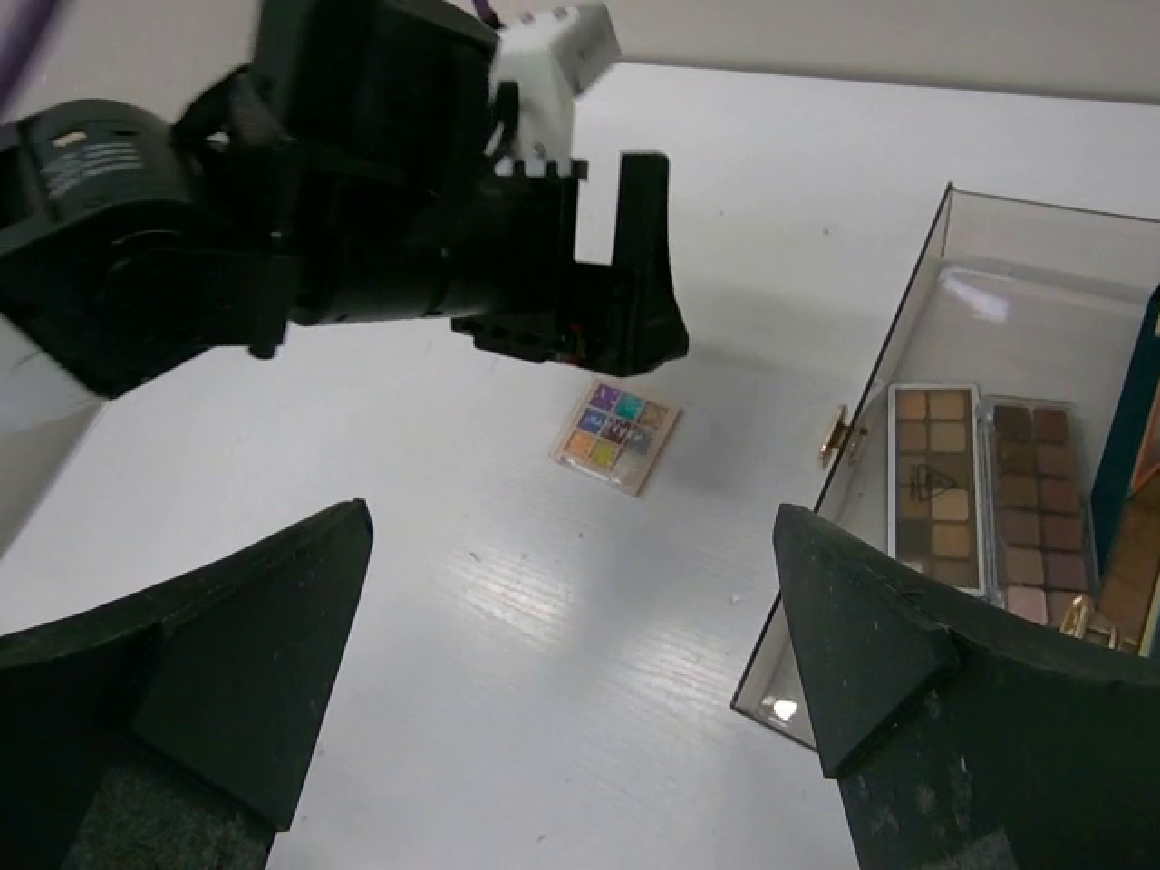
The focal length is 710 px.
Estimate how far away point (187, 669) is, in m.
0.085
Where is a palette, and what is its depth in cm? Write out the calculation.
Pixel: (618, 435)
Opposite edges: (596, 478), (635, 392)
Size in the image = sqrt((635 - 596)^2 + (478 - 392)^2) = 94 px
Real size ≈ 6.7 cm
Depth = focal length * real size / size in the image = 710 * 6.7 / 94 = 50.6 cm
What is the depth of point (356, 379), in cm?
58.6
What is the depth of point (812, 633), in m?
0.123
